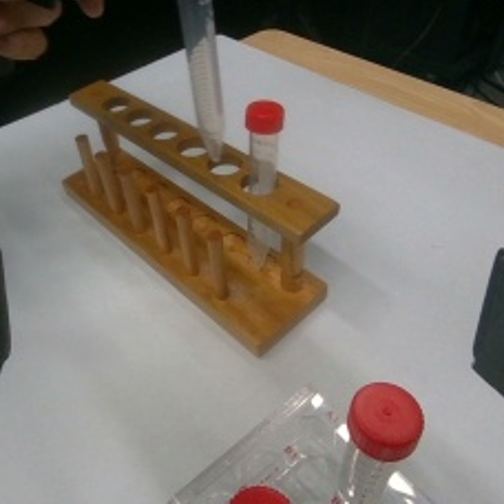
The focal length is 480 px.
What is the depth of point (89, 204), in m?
0.400
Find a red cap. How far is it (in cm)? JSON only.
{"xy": [385, 414], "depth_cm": 14.1}
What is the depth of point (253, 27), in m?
1.578
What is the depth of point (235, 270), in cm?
33.5
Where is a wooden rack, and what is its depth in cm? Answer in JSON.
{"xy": [191, 244], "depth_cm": 31.4}
